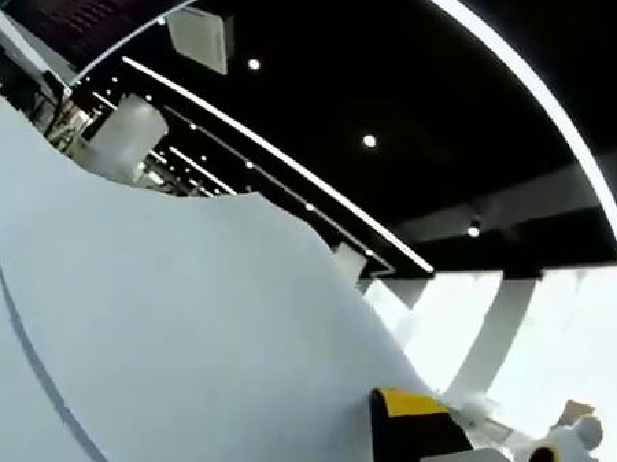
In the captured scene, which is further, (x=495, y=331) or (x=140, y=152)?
(x=140, y=152)

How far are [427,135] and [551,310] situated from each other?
2291 millimetres

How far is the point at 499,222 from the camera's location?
2.69 meters

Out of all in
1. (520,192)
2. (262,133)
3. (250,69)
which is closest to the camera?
(520,192)

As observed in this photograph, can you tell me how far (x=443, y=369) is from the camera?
10.236 feet

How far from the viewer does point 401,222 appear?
4176 millimetres

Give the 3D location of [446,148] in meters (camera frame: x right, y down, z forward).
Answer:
(1.282, -0.791, 2.422)

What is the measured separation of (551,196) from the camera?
1.87 meters

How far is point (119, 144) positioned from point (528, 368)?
25.824ft

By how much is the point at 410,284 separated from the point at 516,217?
313.7cm

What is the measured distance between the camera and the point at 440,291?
14.224ft

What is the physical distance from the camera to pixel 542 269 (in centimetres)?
261.5

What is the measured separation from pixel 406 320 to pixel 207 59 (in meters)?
3.49

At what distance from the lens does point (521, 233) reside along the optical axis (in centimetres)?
254.5

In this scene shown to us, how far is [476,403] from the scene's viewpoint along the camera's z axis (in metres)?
1.92

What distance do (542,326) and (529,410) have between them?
0.92 meters

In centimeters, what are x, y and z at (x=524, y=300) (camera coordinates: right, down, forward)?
(252.3, 75.8, 261.0)

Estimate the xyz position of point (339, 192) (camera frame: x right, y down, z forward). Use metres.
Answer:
(0.478, -0.598, 4.458)

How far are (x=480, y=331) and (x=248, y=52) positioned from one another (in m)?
4.25

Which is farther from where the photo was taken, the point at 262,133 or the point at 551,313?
the point at 262,133

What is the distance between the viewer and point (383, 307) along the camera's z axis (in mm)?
2149

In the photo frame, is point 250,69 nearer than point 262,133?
Yes

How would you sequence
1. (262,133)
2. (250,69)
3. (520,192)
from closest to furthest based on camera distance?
(520,192), (250,69), (262,133)
